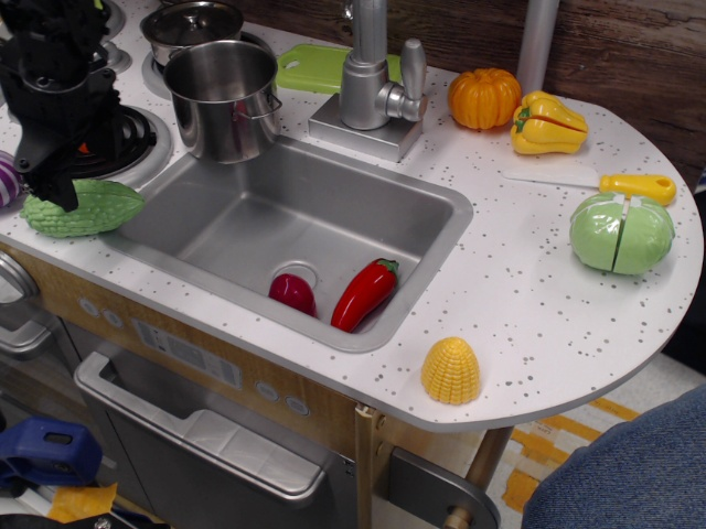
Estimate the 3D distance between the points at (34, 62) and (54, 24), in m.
0.028
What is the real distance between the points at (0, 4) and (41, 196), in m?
0.149
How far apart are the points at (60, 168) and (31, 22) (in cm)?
10.1
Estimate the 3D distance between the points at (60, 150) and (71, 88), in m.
0.065
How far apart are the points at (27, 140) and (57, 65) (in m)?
0.065
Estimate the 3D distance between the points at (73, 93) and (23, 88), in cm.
3.6
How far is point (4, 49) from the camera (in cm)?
40.6
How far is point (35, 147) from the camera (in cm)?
42.7
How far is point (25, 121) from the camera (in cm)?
43.5
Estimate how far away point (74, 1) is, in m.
0.355
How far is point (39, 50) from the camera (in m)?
0.381
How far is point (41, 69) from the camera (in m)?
0.395
